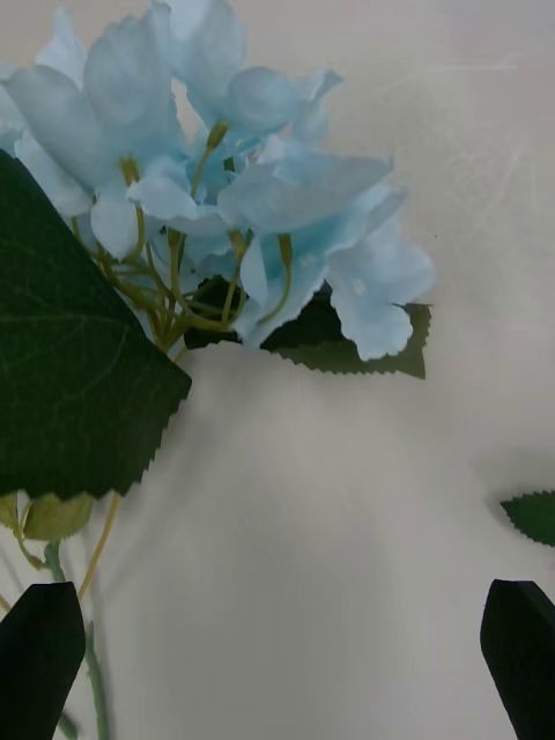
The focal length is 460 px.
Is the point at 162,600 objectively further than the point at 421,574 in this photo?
Yes

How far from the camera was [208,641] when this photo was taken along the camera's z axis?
9.45 inches

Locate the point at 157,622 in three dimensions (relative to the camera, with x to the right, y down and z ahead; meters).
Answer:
(-0.062, 0.136, 0.245)

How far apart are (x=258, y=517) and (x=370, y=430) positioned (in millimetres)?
70

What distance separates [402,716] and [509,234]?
23.4 cm

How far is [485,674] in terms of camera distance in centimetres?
21.2

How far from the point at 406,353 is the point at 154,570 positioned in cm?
17.1

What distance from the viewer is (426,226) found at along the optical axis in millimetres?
189

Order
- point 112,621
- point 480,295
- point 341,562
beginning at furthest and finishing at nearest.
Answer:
point 112,621 > point 341,562 > point 480,295

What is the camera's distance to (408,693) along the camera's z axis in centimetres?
22.1

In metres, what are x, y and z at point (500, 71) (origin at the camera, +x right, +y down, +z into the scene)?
(0.089, -0.118, 0.175)

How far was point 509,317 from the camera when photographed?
0.615 feet

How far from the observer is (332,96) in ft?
0.617

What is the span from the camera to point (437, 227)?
0.188m

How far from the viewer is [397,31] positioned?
0.180m

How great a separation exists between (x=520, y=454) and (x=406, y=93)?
0.521ft

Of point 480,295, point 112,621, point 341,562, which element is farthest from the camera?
point 112,621

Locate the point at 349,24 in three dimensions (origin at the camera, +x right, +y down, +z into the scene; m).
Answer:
(0.032, -0.142, 0.183)

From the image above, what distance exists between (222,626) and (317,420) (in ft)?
0.406

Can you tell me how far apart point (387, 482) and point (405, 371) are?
0.170ft

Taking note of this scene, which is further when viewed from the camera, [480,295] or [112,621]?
[112,621]

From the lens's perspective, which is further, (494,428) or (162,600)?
(162,600)

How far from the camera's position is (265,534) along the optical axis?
0.734ft
